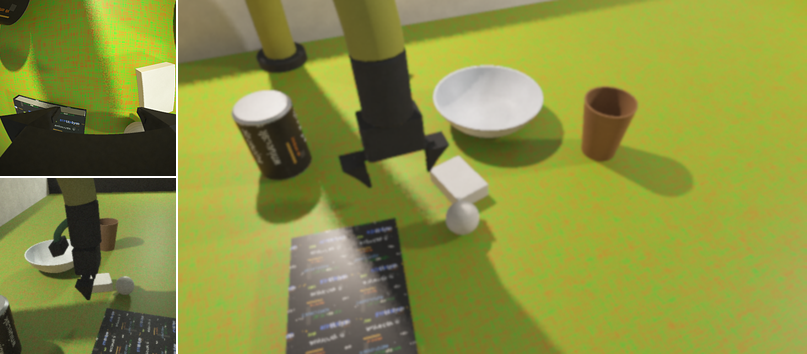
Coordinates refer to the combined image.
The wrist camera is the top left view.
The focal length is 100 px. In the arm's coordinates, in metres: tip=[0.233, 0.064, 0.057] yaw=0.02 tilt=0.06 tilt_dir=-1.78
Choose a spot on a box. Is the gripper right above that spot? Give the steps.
Box: pixel (156, 86)
Where the gripper would land: (99, 89)
Error right in the image ≈ 0.071 m
Error up in the image ≈ 0.014 m
Image right, in the arm's axes = (cos(yaw), sin(yaw)) = (cos(0.02), sin(0.02)) = (1.000, 0.020)
Image up, in the arm's axes = (-sin(yaw), cos(yaw)) = (-0.020, 1.000)
Move = error right × image right + error up × image up = 0.071 × (1.000, 0.020) + 0.014 × (-0.020, 1.000) = (0.071, 0.015) m
Target = tip + move = (0.233, 0.064) + (0.071, 0.015) = (0.304, 0.079) m
Distance to move = √(0.071² + 0.015²) = 0.073 m
Lined up (within 0.02 m)? 0.073 ≥ 0.02, so no
